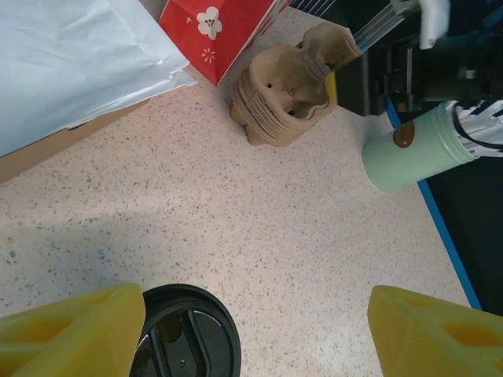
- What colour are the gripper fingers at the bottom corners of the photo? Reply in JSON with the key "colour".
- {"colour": "yellow"}
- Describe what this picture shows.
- A gripper's view of a speckled counter with a stack of moulded cardboard carriers, a red box with a white flower, a white plastic package, a pale green container and a round black lid, with another gripper reaching in from the upper right.
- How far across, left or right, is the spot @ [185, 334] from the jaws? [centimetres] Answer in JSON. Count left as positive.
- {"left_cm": 4.1}
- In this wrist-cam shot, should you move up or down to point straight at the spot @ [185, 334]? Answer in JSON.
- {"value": "down"}
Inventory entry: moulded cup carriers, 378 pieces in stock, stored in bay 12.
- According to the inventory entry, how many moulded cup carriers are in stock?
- There are 378 pieces in stock.
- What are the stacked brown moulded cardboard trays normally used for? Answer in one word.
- Carrying
